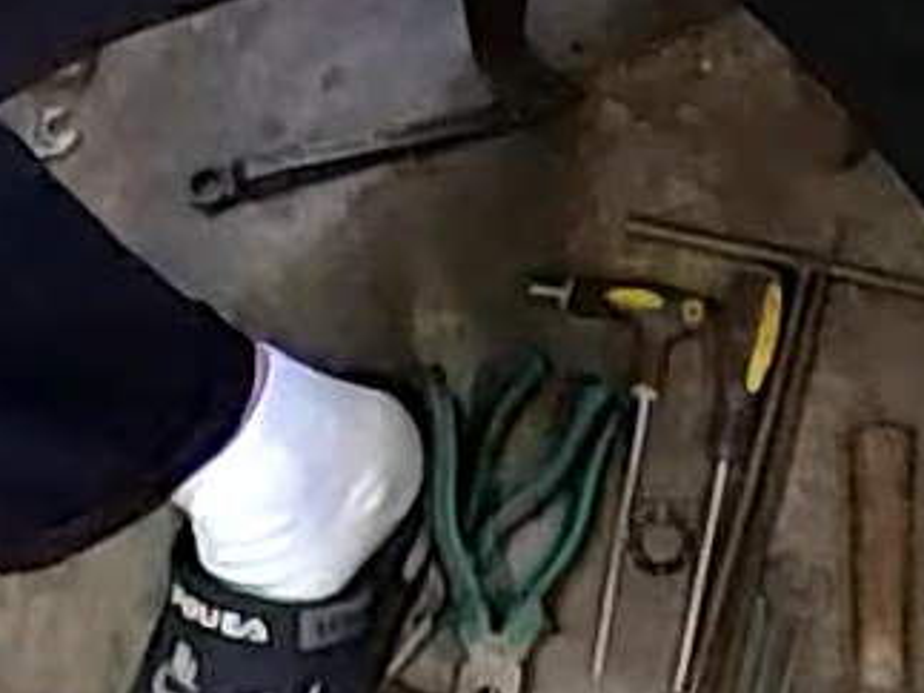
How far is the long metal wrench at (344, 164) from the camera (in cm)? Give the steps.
Opposite edges: (190, 202), (541, 107)
Real span across the view ≈ 19.9 cm
Apparent span = √((541 - 190)² + (202 - 107)²) = 364 px
Focal length ≈ 1760 px
Depth = focal length × real span / apparent span = 1760 × 19.9 / 364 = 96.2 cm
